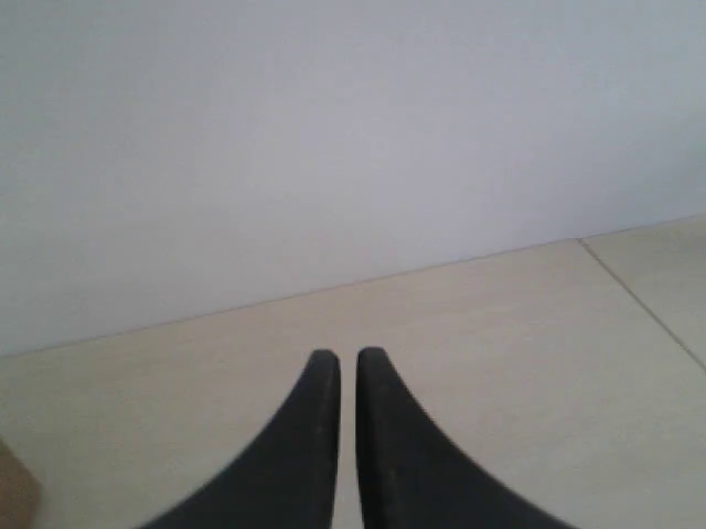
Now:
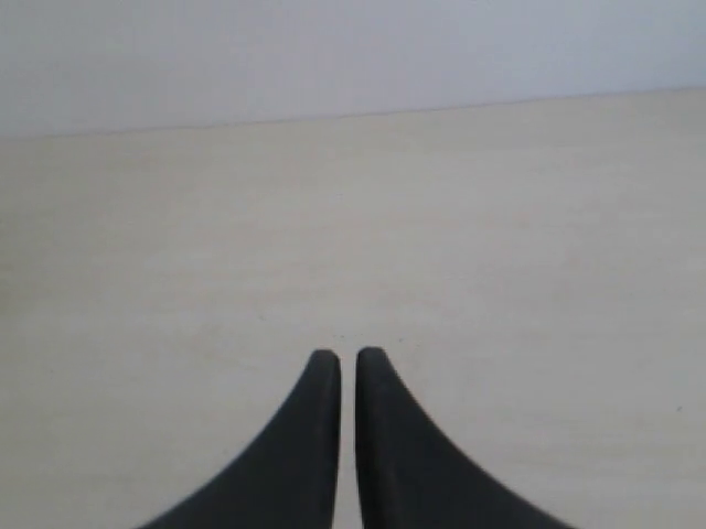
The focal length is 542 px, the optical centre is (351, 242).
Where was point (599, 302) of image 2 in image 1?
[496, 457]
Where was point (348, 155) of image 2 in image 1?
[305, 343]
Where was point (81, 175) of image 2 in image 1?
[92, 397]
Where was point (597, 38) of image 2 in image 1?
[471, 222]
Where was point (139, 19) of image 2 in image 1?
[124, 261]
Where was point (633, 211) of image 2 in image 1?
[513, 370]
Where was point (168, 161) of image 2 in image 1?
[162, 370]
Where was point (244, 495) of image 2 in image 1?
on the gripper
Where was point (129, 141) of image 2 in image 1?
[124, 353]
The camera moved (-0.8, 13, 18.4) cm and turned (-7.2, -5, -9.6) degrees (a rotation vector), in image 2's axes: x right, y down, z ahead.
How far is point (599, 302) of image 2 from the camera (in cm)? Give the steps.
Same point in image 1: (496, 457)
Lens distortion: small
Without the rotation = (496, 457) rotated by (7.2, 5, 9.6) degrees = (508, 410)
Shift in y = 410 - 302 = 108 px
Pixels from centre = 410 - 242 = 168 px
Depth = (focal length * move down - pixels from centre * move ahead) / shift = (542 * 13 - 168 * 18.4) / 108 = (7046 - 3091.2) / 108 = 3954.8 / 108 = 36.6 cm
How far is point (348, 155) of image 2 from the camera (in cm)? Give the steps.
Same point in image 1: (305, 343)
Lens distortion: small
Without the rotation = (305, 343) rotated by (7.2, 5, 9.6) degrees = (342, 269)
Shift in y = 269 - 155 = 114 px
Pixels from centre = 269 - 242 = 27 px
Depth = (focal length * move down - pixels from centre * move ahead) / shift = (542 * 13 - 27 * 18.4) / 114 = (7046 - 496.8) / 114 = 6549.2 / 114 = 57.4 cm
